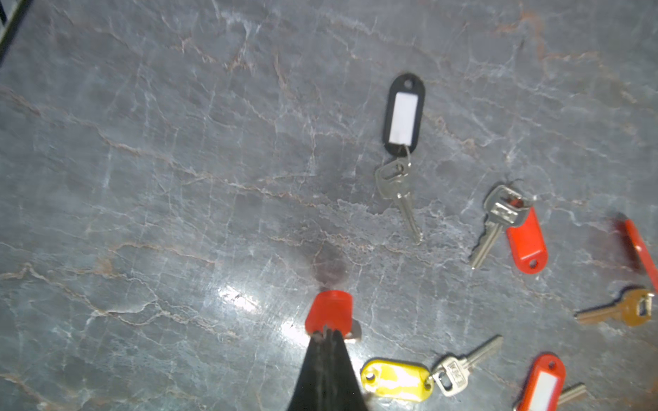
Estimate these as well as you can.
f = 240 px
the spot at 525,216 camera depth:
152 millimetres
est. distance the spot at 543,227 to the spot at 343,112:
152 millimetres
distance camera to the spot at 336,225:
152 millimetres
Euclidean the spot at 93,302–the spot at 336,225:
160 millimetres
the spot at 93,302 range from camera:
145 millimetres
